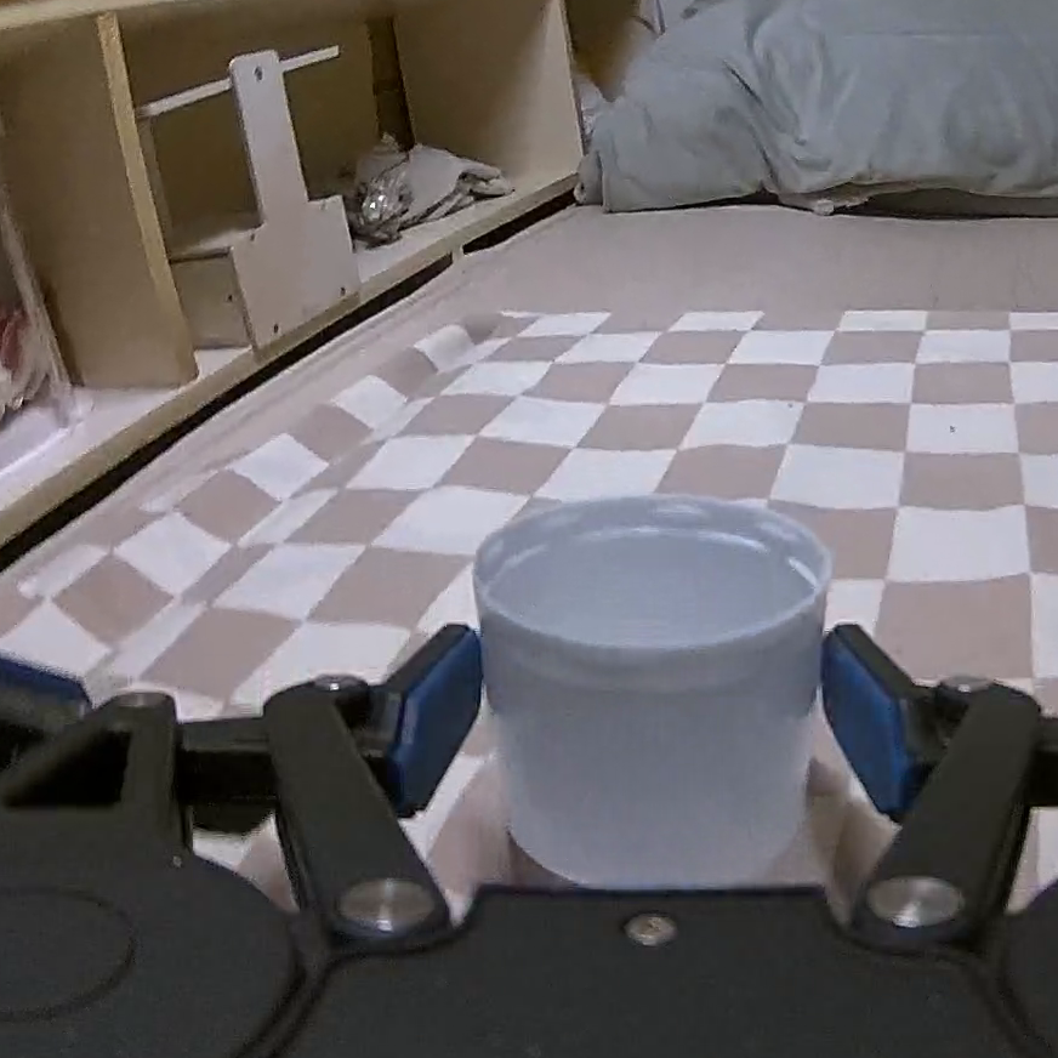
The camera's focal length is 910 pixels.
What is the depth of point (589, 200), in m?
1.024
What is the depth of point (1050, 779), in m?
0.088
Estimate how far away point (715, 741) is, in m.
0.121
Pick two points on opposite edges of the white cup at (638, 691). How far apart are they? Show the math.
True size ≈ 5.0 cm
Edge pixels: (485, 694), (817, 689)
Size in the image = sqrt((817 - 485)^2 + (694 - 689)^2) = 332 px
